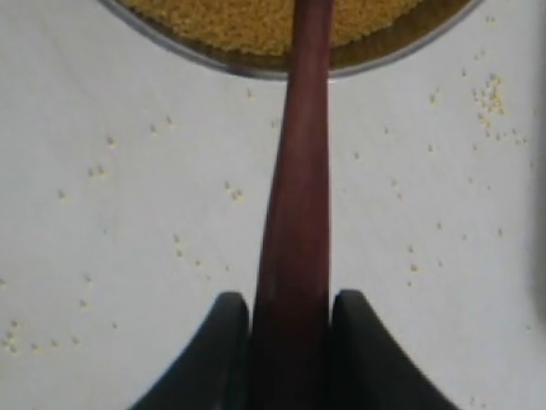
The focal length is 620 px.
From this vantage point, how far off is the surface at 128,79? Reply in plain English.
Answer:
It's 20.2 cm away.
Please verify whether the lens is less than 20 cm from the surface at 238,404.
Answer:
yes
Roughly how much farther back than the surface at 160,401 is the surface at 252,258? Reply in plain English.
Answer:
The surface at 252,258 sits 15.3 cm further back.
